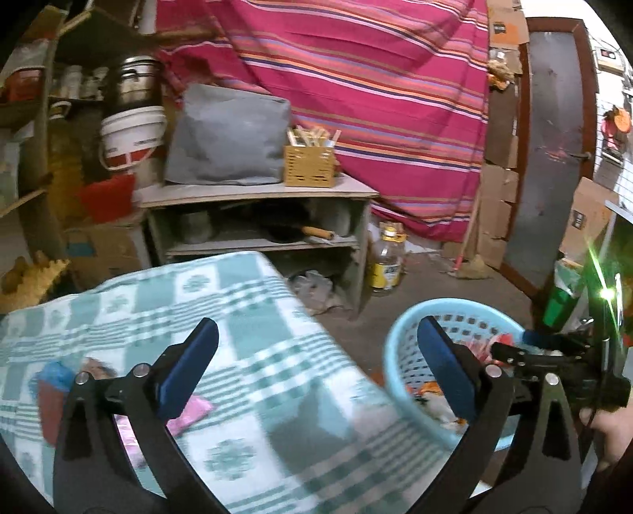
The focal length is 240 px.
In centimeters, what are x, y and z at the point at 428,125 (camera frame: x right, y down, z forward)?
(57.8, -65.8, 104.9)

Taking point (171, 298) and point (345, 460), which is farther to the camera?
point (171, 298)

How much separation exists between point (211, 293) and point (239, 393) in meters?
0.193

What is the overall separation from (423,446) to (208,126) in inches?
35.62

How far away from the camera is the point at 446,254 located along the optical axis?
153.2 centimetres

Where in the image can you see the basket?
(400, 355)

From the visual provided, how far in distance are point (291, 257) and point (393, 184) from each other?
625mm

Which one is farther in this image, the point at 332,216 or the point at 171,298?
the point at 332,216

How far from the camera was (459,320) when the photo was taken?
0.344 metres

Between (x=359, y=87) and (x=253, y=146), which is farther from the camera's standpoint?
(x=359, y=87)

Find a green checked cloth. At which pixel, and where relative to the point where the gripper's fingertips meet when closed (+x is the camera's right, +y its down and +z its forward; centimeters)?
(257,300), offset (-8.9, 3.9, 23.0)

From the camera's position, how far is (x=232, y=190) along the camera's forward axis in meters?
0.719

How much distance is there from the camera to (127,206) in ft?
2.087

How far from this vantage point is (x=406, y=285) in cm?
127.0

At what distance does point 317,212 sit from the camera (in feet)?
3.094

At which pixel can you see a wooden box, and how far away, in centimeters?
[311,166], 73.7 centimeters

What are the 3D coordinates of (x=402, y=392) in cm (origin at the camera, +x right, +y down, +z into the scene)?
(8.4, 13.8, 20.2)

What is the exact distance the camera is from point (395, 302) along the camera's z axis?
1141 mm

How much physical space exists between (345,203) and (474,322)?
1.972ft

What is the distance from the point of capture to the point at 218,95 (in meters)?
0.657

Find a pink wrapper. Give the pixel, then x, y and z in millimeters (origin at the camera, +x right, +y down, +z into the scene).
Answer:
(190, 415), at (-127, 164, 180)

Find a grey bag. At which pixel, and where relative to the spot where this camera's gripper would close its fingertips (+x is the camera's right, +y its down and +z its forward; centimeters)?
(229, 135), offset (-27.9, -41.1, 55.8)
